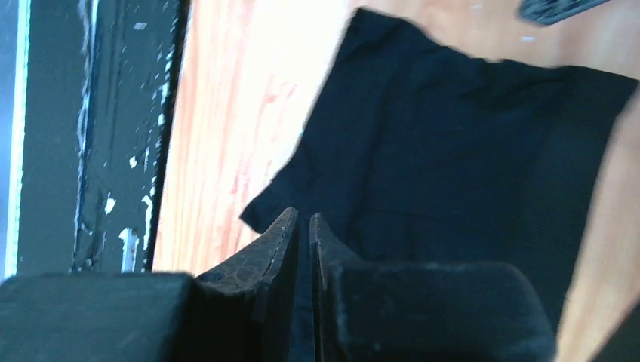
What is the direct line distance between point (120, 200) and point (410, 25)? I need it in cm. Round it.
Answer:
26 cm.
How much distance separates the camera from point (535, 22)? I need it in cm. Round it.
Answer:
13 cm.
Distance of point (120, 200) from the lens? I need it in cm. Round it.
Answer:
27 cm.
Checking: how far is point (186, 241) from my camera right now? I need it in cm. Round it.
Answer:
26 cm.
Could you estimate how far point (140, 182) is from the camera? I need it in cm. Round it.
Answer:
26 cm.
